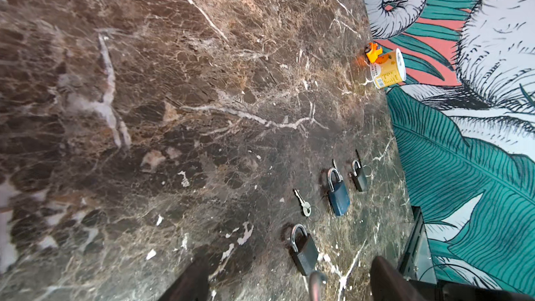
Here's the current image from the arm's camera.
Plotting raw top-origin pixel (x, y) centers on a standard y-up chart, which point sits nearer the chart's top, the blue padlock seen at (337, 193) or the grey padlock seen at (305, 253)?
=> the grey padlock
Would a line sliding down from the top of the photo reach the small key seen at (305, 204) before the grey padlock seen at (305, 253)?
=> yes
